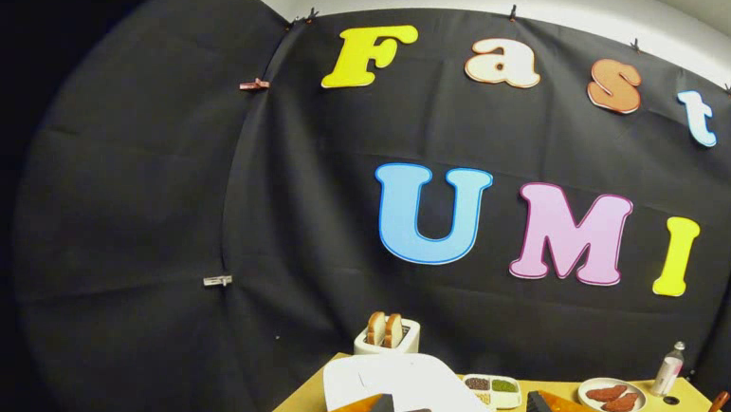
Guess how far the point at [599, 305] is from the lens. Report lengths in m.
Maybe 0.637 m.
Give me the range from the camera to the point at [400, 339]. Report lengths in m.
Depth: 0.693 m.
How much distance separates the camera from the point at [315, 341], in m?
The camera is 0.939 m from the point at [315, 341].
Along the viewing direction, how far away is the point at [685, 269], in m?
Its depth is about 0.517 m.
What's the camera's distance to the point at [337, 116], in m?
Its depth is about 0.987 m.
